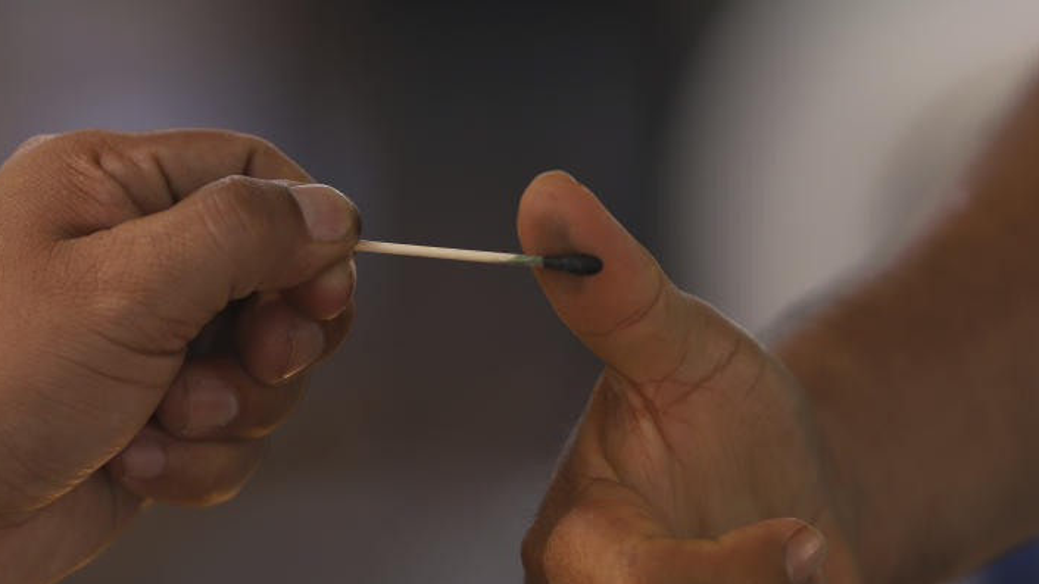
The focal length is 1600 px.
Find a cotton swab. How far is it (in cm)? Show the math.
Pixel: (486, 256)
Opposite edges: (356, 244), (601, 265)
Size in pixels = √((601 - 356)² + (265 - 244)²) = 246 px
Real size ≈ 4.6 cm
Depth = focal length × real size / size in pixels = 1600 × 4.6 / 246 = 29.9 cm
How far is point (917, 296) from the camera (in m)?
0.397
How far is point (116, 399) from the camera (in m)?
0.315
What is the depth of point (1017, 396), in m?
0.393
